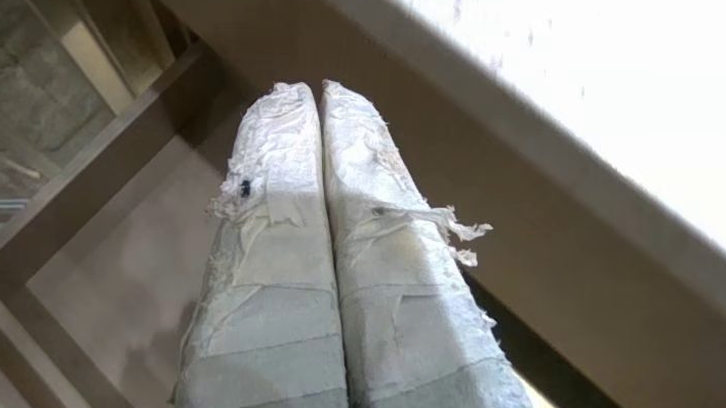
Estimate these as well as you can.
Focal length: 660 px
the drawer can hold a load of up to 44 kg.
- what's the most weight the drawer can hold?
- 44 kg
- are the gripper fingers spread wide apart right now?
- no, they're closed together.
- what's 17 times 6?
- 102
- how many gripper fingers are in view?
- two
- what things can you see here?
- two tape-wrapped gripper fingers, an open drawer and a white surface
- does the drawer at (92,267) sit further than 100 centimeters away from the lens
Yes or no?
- no
